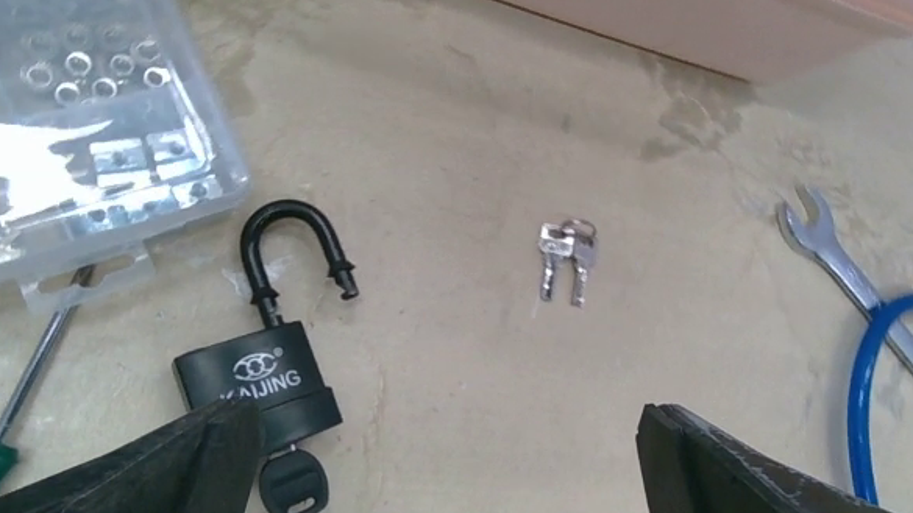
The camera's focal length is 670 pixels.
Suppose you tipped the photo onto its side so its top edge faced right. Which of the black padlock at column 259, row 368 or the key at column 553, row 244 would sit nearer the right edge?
the key
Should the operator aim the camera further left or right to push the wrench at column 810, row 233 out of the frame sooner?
left
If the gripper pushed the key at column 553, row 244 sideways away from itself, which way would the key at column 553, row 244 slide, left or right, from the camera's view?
right
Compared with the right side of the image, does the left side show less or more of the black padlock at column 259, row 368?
more
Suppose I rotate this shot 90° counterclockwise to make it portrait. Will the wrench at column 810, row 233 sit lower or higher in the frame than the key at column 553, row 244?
higher
